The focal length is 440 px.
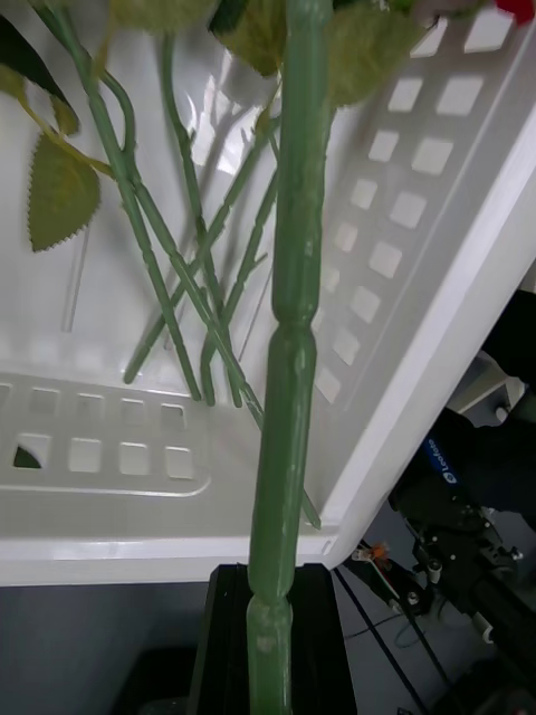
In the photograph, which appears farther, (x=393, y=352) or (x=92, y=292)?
(x=92, y=292)

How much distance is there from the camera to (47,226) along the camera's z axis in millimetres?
197

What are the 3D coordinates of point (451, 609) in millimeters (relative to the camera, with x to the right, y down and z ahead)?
(198, 262, 455)

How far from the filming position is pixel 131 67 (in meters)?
0.202

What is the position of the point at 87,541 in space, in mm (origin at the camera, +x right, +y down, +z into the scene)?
(-78, 82, 195)

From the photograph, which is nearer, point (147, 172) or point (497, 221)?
point (497, 221)

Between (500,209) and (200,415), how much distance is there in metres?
0.203

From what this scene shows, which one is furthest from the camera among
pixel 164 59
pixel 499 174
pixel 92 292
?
pixel 92 292

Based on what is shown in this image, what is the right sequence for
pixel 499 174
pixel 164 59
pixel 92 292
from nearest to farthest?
pixel 499 174, pixel 164 59, pixel 92 292

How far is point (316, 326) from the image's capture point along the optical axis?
0.266m

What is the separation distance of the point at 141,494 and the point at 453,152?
0.219 meters

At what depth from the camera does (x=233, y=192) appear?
0.220 meters

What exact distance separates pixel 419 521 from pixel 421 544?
3.0cm

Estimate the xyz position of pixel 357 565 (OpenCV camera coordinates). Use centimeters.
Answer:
(11.1, 24.1, 50.9)

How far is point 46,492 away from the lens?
0.207 meters

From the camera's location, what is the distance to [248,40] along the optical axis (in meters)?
0.164

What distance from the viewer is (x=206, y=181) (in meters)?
0.235

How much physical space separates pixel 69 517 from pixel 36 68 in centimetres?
18.0

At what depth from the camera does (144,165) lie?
224 millimetres

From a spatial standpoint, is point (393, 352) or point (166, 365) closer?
point (393, 352)

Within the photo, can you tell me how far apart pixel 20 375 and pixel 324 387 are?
179 mm

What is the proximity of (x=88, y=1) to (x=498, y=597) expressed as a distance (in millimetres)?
446

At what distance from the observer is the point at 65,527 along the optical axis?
0.641 ft
